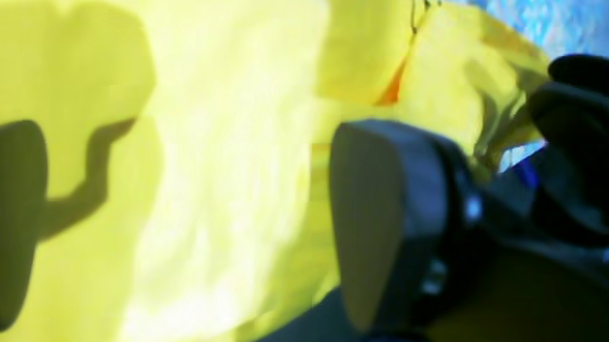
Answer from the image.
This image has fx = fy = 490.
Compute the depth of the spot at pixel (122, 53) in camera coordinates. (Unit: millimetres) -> 177 mm
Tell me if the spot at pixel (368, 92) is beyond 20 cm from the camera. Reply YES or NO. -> YES
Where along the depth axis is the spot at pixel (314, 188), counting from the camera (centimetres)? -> 27.5 cm
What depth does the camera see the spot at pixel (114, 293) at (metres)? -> 0.190 m
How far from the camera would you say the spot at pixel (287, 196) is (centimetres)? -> 25.9 cm
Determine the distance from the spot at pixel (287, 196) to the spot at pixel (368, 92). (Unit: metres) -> 0.091 m
